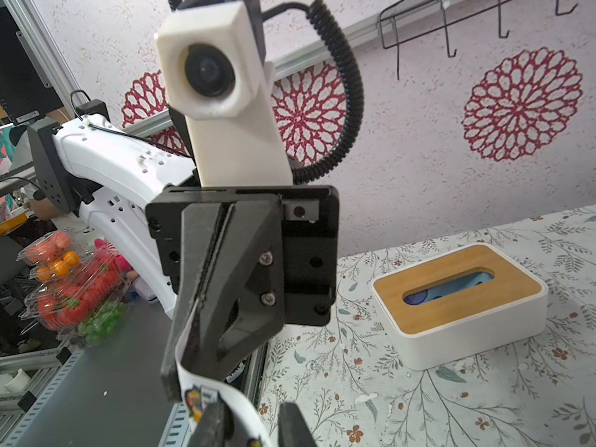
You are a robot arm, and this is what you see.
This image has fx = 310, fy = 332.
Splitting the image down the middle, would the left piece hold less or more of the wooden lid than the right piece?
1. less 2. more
1.
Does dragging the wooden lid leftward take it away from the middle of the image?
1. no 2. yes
1.
